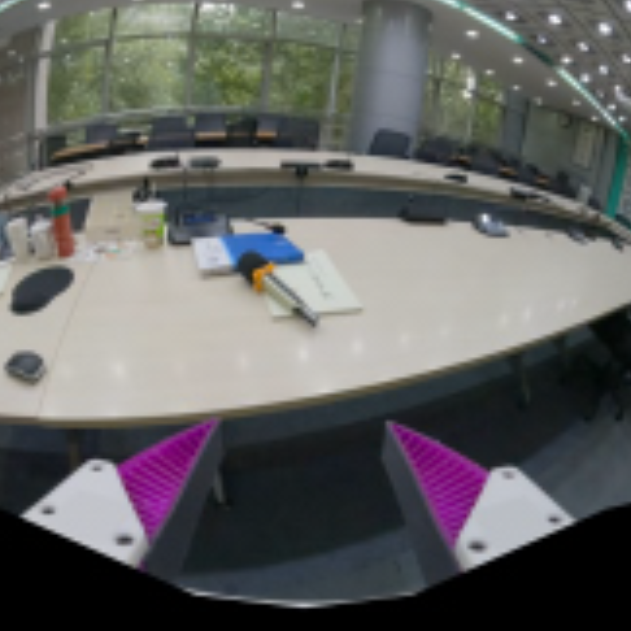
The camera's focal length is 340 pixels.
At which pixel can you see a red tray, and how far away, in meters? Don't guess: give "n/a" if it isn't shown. n/a
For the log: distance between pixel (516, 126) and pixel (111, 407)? Approximately 10.15 m
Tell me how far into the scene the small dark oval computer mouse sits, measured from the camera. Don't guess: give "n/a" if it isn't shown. Approximately 0.46 m
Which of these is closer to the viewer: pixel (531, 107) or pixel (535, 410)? Pixel (535, 410)
